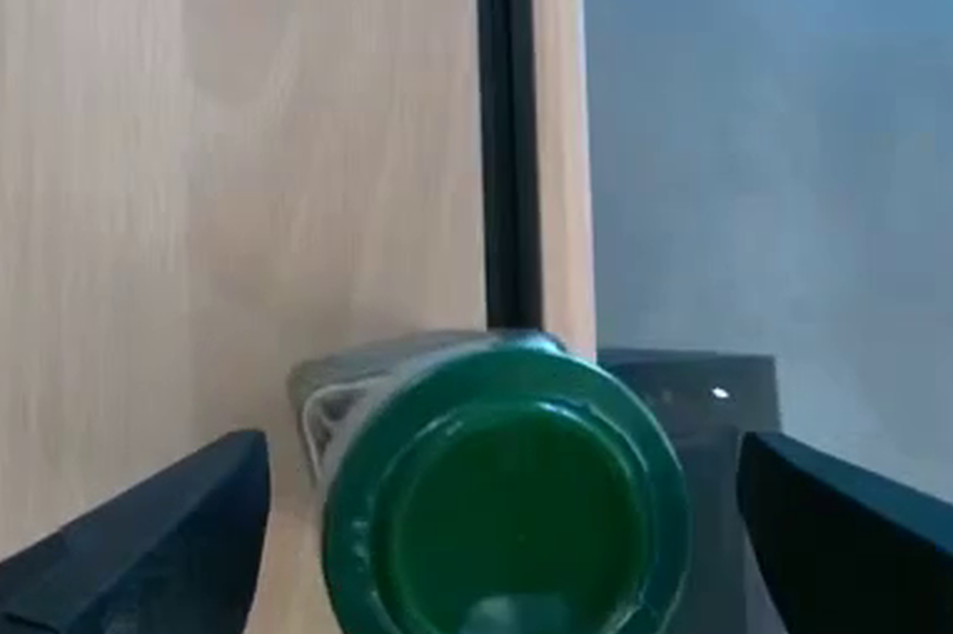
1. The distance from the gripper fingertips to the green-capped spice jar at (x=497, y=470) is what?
1.9 centimetres
